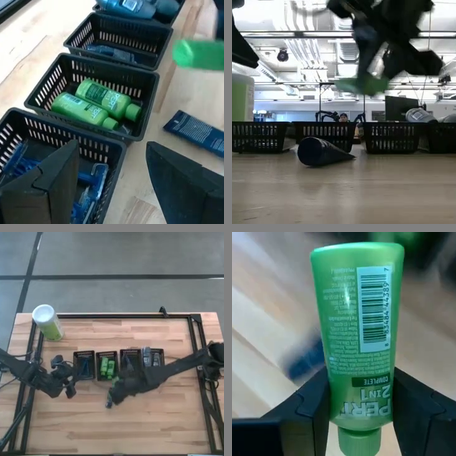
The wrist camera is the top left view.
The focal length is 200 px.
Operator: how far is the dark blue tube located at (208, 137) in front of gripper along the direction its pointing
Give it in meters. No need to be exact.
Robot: 0.15m
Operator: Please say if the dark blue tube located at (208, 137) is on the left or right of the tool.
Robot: right
